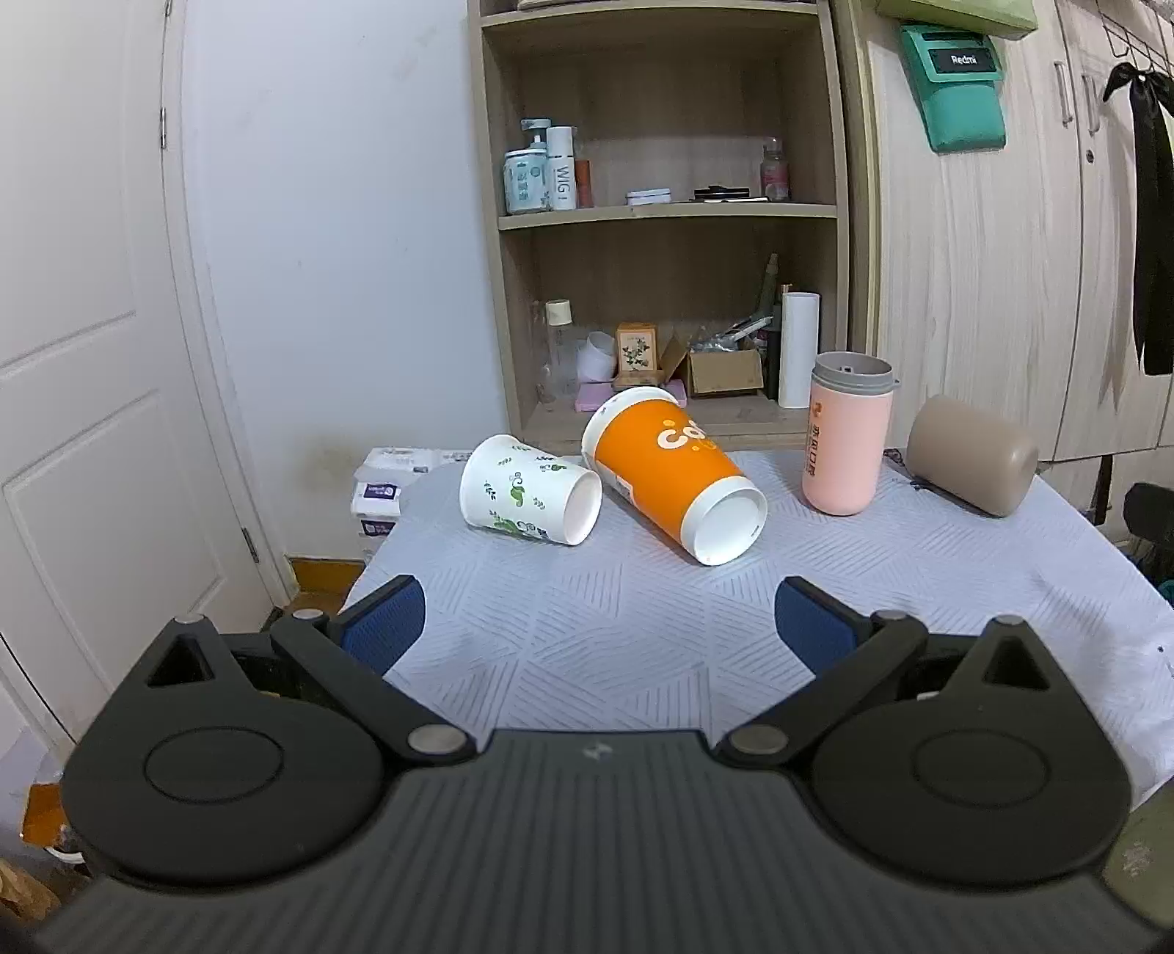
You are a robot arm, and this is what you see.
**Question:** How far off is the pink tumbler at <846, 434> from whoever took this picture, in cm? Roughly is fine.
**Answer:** approx. 39 centimeters

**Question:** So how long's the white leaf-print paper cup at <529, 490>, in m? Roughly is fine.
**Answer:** approx. 0.11 meters

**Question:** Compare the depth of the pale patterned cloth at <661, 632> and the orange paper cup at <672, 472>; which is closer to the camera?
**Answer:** the pale patterned cloth

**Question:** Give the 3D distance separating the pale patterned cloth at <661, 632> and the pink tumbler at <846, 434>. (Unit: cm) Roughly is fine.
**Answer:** approx. 21 centimeters

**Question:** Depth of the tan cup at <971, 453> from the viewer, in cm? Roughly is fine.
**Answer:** approx. 38 centimeters

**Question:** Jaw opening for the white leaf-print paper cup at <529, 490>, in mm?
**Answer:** approx. 66 millimeters

